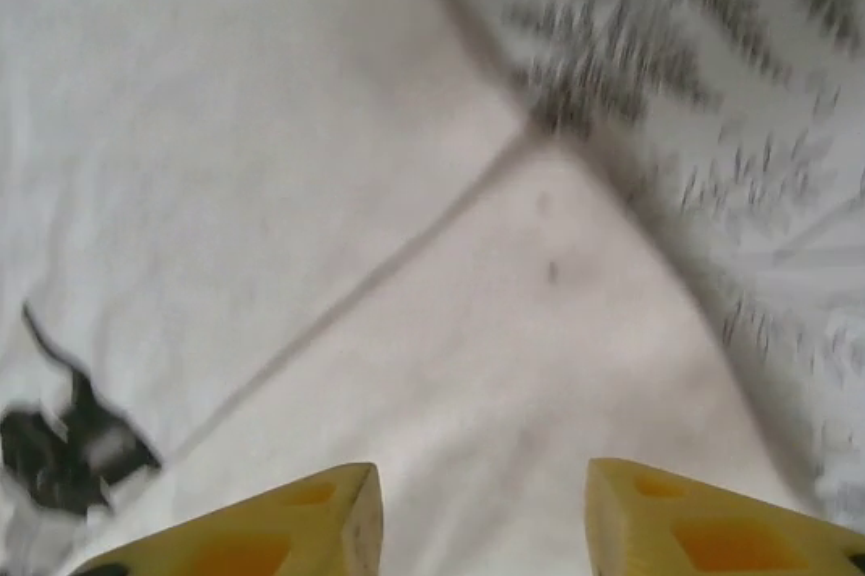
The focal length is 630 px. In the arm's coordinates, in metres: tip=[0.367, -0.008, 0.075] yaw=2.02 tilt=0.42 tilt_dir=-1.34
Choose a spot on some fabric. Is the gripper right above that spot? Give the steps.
Fabric: pixel (757, 31)
Where the gripper would land: (588, 312)
Gap right in the picture ≈ 0.029 m
Gap up in the picture ≈ 0.063 m
Picture right, in the arm's axes = (cos(yaw), sin(yaw)) = (cos(2.02), sin(2.02)) = (-0.434, 0.901)
Picture up, in the arm's axes = (-sin(yaw), cos(yaw)) = (-0.901, -0.434)
Move = gap right × picture right + gap up × picture up = 0.029 × (-0.434, 0.901) + 0.063 × (-0.901, -0.434) = (-0.069, -0.001) m
Target = tip + move = (0.367, -0.008) + (-0.069, -0.001) = (0.298, -0.009) m
Distance to move = √((-0.069)² + (-0.001)²) = 0.069 m
Lined up (within 0.02 m)? 0.069 ≥ 0.02, so no
